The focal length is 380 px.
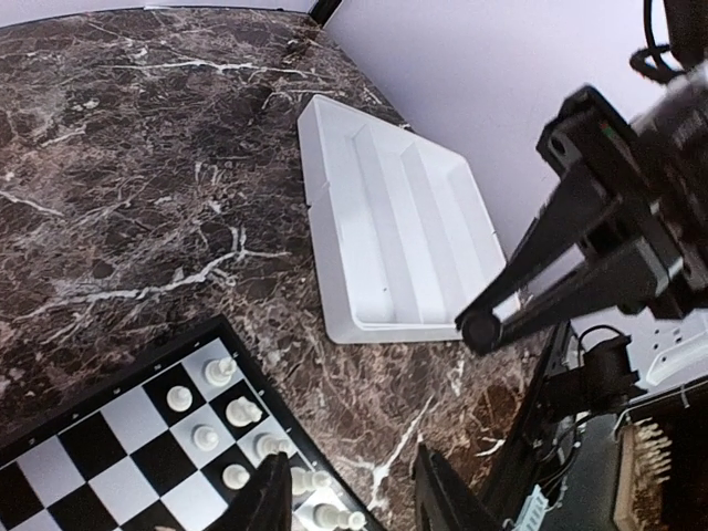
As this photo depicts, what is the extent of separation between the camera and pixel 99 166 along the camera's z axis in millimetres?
262

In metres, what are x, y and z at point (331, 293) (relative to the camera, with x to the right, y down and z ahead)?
(-0.011, 0.022, 0.317)

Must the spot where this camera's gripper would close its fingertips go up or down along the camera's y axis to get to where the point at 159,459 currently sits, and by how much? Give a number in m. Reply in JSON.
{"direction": "down", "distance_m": 0.061}

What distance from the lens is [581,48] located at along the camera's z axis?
1.404ft

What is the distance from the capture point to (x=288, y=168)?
1.257 feet

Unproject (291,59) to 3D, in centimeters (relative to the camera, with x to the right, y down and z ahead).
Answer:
(-7.6, -29.9, 48.8)

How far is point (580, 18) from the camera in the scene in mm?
406

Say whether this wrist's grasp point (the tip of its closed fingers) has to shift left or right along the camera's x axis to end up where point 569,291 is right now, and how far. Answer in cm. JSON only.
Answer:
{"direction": "right", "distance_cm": 7.7}

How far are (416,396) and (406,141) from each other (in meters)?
0.327

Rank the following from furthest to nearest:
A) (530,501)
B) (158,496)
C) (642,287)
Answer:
1. (530,501)
2. (158,496)
3. (642,287)

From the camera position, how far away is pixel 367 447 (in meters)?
0.290

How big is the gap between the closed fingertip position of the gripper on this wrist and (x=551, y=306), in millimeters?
87

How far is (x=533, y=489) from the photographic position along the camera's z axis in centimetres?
37.4

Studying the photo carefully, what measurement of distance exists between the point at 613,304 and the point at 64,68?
463 mm

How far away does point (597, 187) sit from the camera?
0.360 feet

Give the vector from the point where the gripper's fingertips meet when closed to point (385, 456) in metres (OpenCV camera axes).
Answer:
(0.033, 0.107, 0.203)

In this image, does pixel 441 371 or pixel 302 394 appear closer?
pixel 302 394

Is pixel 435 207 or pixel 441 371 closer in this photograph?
pixel 441 371

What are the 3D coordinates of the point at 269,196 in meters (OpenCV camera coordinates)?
(-0.071, -0.067, 0.352)

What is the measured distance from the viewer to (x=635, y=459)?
1.721 feet

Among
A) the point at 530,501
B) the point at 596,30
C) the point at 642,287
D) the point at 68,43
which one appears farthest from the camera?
the point at 596,30

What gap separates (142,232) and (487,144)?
0.543 m

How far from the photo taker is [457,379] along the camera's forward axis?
384 mm

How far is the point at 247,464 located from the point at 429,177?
42.6 centimetres

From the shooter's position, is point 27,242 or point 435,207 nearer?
point 27,242

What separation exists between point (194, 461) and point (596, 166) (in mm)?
255

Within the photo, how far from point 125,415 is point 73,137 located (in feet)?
0.770
